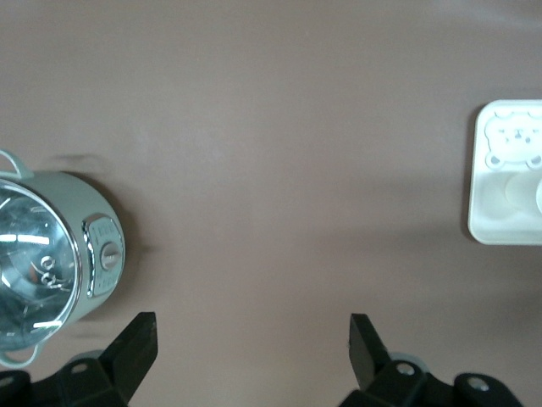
Ranking the spot at pixel (197,264) and the spot at pixel (74,242) by distance from the camera, which comes out farther?
(A) the spot at pixel (197,264)
(B) the spot at pixel (74,242)
A
camera to the spot at pixel (47,220) distance pls
(A) 51.0 centimeters
(B) 76.7 centimeters
(C) 33.9 centimeters
A
Determine the distance from the spot at pixel (197,264) to the tray seen at (499,203).
(A) 216.9 centimeters
(B) 50.3 centimeters
(C) 104.4 centimeters
B
Find the real distance, not the image one, between the spot at pixel (90,85) and the spot at pixel (391,25).
(A) 34.5 centimeters
(B) 49.0 centimeters
(C) 98.8 centimeters
(D) 69.6 centimeters
B
Any idea how far the spot at pixel (166,284) is from the spot at pixel (206,381)?
(A) 41.9 centimeters
(B) 8.7 centimeters
(C) 19.1 centimeters
(D) 4.0 centimeters
C
Judge whether the tray seen at (499,203) lies more than 20 centimeters away from the camera.
(A) No
(B) Yes
B
Is the gap between the camera and the spot at pixel (90,85) smaller than 99 centimeters?
(A) No
(B) Yes
B
how far away is the spot at pixel (206,381) from the camera in this shot
(A) 58.7 centimeters
(B) 120.8 centimeters
A
